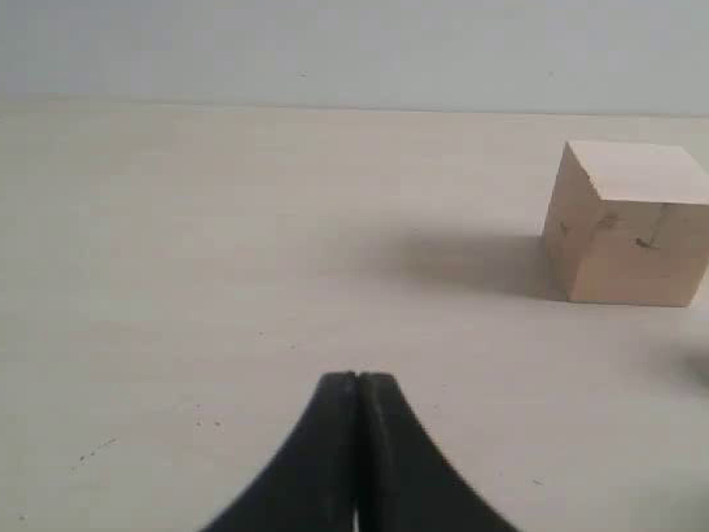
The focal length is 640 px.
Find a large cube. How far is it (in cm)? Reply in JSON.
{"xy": [634, 225], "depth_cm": 38.6}
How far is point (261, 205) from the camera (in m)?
0.506
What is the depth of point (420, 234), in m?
0.479
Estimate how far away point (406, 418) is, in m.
0.097
